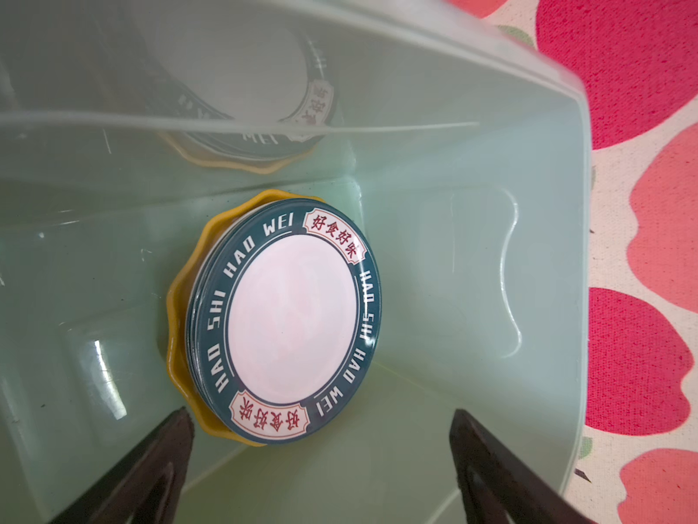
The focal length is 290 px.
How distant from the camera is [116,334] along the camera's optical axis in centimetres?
17.9

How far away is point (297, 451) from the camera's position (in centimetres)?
24.8

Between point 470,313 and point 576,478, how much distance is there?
1.248 ft

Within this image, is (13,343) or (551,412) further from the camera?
(551,412)

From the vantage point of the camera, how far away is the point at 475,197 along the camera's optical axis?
25.6 cm

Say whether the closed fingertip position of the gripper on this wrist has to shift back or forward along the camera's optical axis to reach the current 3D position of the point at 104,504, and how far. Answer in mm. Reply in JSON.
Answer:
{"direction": "back", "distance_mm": 39}

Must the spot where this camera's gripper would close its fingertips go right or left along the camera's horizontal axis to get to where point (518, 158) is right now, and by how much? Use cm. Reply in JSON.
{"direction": "right", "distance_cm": 13.2}

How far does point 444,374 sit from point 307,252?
0.19m

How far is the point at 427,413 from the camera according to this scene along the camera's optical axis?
0.28 metres

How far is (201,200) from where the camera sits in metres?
0.21

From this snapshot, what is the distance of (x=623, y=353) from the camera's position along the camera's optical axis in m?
0.39

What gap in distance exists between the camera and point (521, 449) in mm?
241

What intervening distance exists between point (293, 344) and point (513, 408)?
19.4cm

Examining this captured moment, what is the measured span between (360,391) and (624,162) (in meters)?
0.36

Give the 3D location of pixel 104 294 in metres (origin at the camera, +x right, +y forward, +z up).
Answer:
(-0.158, 0.173, -0.019)

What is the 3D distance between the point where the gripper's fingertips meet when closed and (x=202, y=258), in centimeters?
14.1

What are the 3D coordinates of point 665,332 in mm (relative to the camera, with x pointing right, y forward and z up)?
(344, 361, -71)

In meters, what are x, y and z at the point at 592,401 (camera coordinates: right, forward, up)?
(0.320, 0.428, -0.173)

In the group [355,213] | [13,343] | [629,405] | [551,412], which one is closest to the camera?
[13,343]

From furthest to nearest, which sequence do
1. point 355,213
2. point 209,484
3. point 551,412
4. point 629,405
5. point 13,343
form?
1. point 629,405
2. point 355,213
3. point 551,412
4. point 209,484
5. point 13,343

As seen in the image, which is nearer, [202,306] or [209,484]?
[202,306]

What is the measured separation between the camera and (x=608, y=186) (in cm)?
35.3

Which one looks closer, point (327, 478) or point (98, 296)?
point (98, 296)

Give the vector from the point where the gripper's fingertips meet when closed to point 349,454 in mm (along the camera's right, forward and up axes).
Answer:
(9, 148, -97)

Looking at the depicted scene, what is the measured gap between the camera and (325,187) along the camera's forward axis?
0.30 metres

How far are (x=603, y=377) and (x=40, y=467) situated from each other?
1.853ft

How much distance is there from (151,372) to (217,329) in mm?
61
